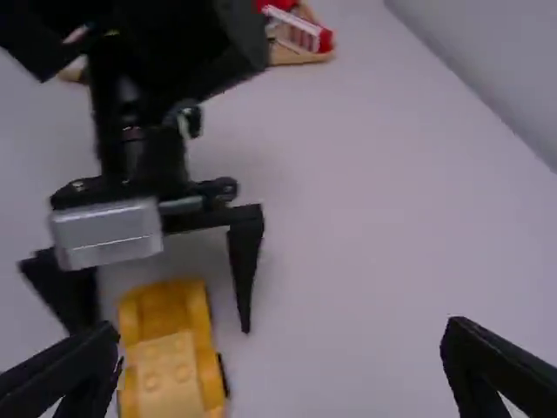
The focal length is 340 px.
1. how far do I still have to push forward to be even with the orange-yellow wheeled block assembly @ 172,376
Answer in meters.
0.059 m
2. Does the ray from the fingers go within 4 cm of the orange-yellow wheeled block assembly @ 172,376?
no
